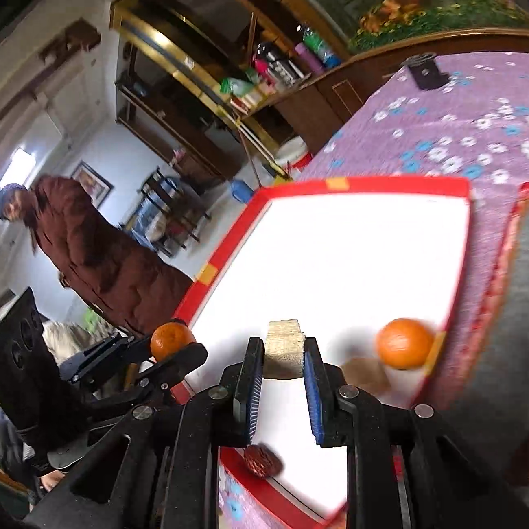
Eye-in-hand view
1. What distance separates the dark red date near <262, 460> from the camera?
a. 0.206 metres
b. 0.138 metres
b
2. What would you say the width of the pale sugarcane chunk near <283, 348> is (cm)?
1.8 centimetres.
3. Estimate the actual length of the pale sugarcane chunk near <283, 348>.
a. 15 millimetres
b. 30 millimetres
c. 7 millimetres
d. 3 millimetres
b
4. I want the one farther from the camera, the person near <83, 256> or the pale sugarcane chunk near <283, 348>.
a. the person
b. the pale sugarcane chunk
a
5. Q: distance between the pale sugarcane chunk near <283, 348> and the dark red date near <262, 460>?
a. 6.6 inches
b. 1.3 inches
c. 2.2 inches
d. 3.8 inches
d
